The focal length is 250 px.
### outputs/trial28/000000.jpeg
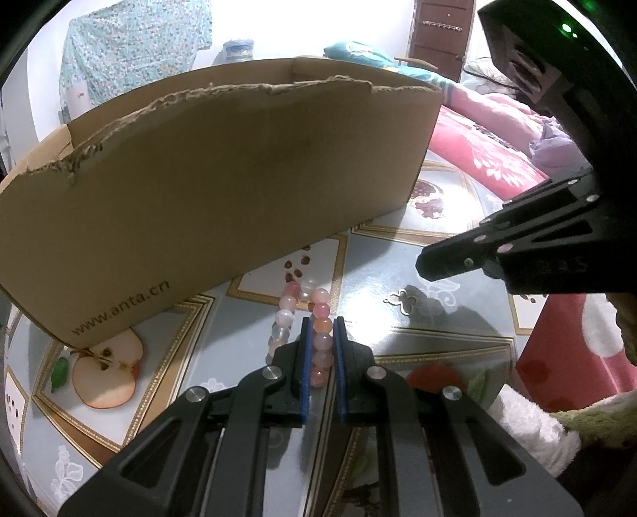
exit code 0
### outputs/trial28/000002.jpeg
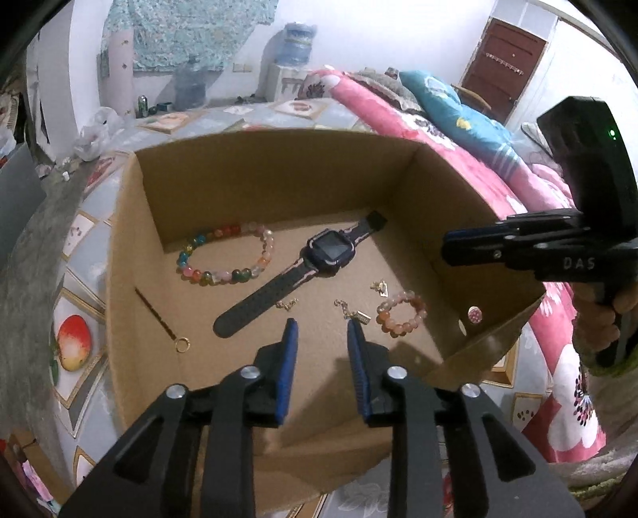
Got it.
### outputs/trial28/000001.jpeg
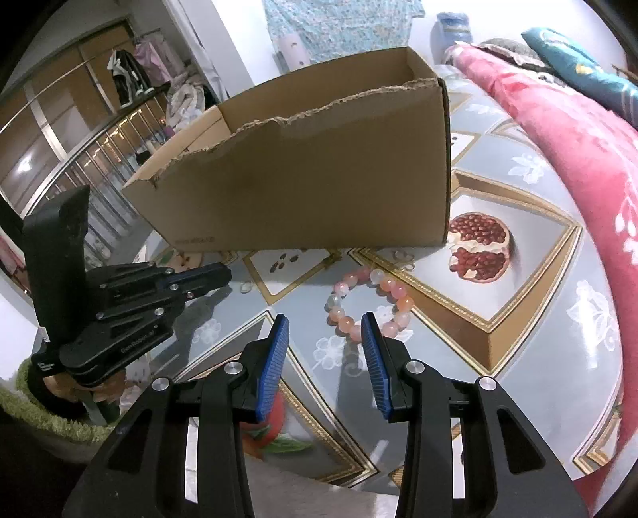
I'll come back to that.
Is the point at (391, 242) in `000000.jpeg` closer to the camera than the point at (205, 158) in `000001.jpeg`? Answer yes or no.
No
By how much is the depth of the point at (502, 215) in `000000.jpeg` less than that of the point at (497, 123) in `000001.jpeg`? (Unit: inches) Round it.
4 inches
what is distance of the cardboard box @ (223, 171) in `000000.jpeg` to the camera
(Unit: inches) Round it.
4 inches
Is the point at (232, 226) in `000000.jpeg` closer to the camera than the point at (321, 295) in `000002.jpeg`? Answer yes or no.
Yes
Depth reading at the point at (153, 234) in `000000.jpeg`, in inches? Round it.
4 inches
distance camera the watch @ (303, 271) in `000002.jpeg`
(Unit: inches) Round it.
9 inches
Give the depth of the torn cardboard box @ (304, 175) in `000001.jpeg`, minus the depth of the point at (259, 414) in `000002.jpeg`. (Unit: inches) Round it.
3 inches
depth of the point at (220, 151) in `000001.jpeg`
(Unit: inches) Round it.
5 inches
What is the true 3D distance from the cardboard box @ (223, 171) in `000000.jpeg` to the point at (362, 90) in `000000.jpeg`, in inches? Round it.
3 inches
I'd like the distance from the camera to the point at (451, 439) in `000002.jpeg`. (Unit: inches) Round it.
2 inches
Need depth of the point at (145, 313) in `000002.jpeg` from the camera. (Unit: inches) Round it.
5 inches
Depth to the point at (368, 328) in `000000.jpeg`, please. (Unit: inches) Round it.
5 inches
